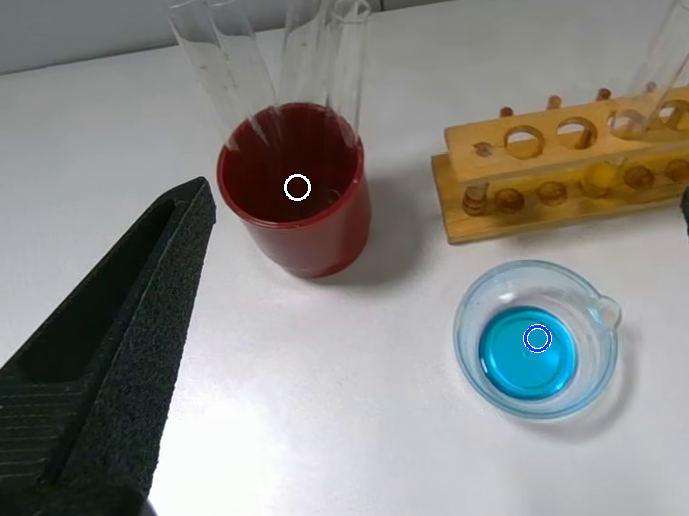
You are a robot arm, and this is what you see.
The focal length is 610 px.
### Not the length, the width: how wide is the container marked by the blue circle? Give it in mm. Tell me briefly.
I'd say 98 mm.

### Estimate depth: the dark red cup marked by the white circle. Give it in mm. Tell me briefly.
About 396 mm.

